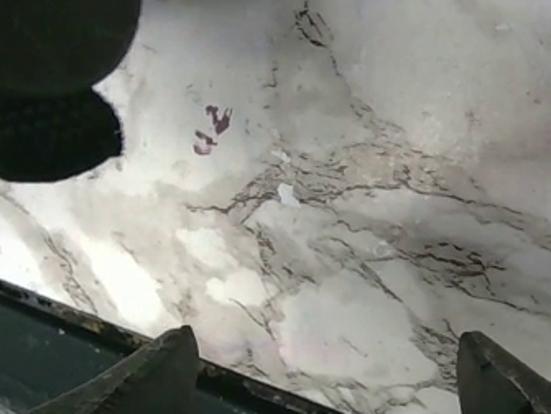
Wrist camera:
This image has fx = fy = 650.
Going straight from the surface at x=476, y=345 to the surface at x=247, y=33 covers 4.6in.
The surface at x=410, y=45 and the surface at x=543, y=294 are 2.9in apart.
Seen from the camera, the surface at x=247, y=33 lies at a depth of 7.8in.
For the surface at x=303, y=262 versus the surface at x=543, y=294, the deeper object is the surface at x=303, y=262.
Between the surface at x=410, y=45 and the surface at x=287, y=122, the one lying at greater depth is the surface at x=287, y=122.
The camera is separated from the surface at x=476, y=345 by 4.9in.
